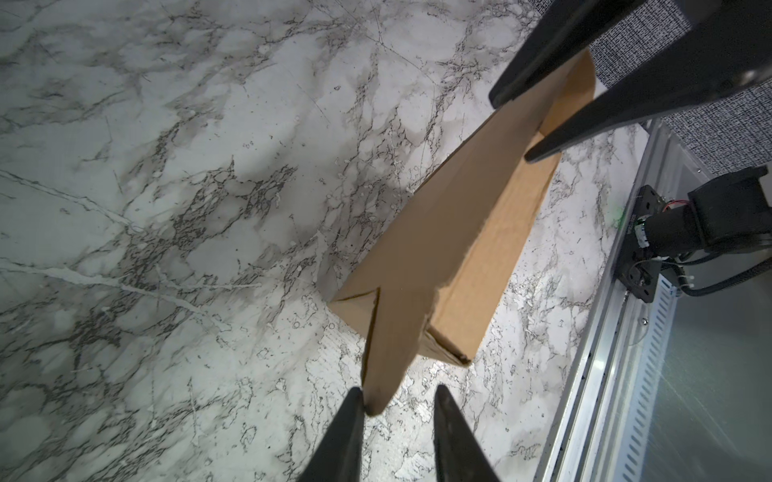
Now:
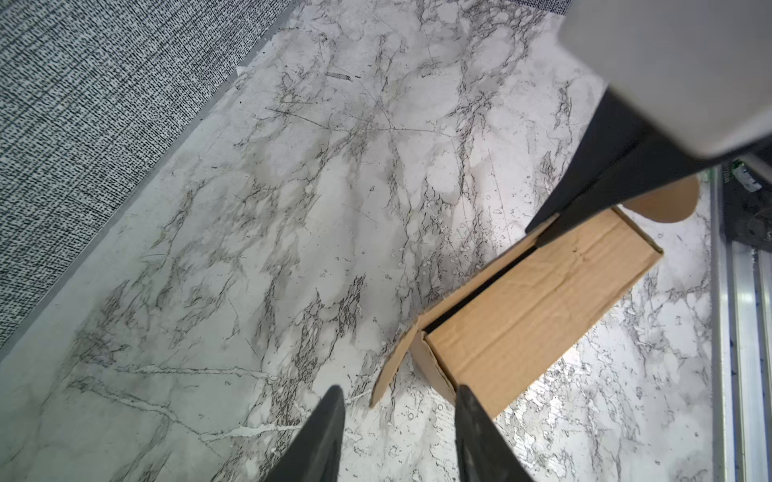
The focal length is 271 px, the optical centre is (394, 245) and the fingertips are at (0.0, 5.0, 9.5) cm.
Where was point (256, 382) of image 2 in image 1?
[110, 225]
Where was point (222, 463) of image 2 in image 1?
[17, 302]
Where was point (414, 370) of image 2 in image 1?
[318, 282]
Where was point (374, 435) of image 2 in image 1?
[247, 331]
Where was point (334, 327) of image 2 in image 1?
[240, 205]
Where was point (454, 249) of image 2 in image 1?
[400, 185]
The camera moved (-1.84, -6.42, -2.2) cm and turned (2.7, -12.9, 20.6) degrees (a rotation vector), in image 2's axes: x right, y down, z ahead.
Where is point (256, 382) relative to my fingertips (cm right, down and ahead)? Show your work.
In image 1: (110, 225)
Lens distortion: small, but non-square pixels can throw off triangulation
Depth: about 27.2 cm
Right of the camera: about -13.9 cm
Down from the camera: about 12.9 cm
Offset = (right, down, depth) - fingertips = (-13.9, 12.9, 27.2) - (0.0, 5.0, 9.5) = (-13.9, 7.9, 17.7) cm
Between the fingers? no
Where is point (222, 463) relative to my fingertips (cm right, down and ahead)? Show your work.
In image 1: (17, 302)
Lens distortion: small, but non-square pixels can throw off triangulation
Depth: about 24.8 cm
Right of the camera: about -15.9 cm
Down from the camera: about 18.8 cm
Offset = (right, down, depth) - fingertips = (-15.9, 18.8, 24.8) - (0.0, 5.0, 9.5) = (-15.9, 13.8, 15.3) cm
Between the fingers? no
